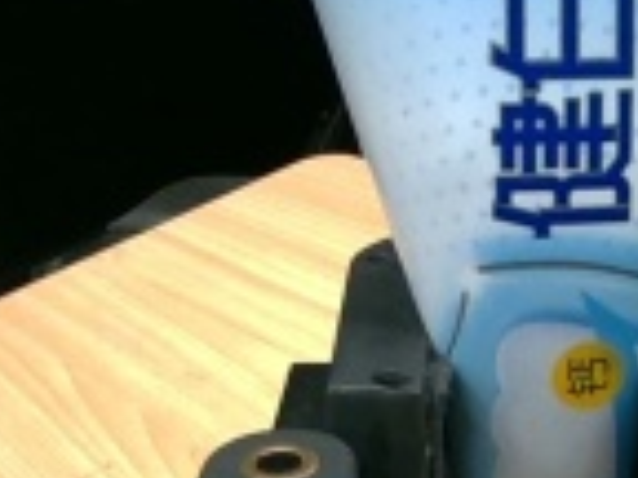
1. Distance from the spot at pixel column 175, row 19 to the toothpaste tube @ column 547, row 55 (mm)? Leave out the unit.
1525
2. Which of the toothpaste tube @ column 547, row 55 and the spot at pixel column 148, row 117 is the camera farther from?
spot at pixel column 148, row 117
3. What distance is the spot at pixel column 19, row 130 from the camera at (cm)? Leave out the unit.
143.8
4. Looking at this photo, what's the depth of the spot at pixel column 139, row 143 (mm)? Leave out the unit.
1587
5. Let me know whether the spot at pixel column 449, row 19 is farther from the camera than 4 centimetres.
Yes.
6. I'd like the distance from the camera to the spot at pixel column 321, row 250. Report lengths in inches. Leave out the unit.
19.8
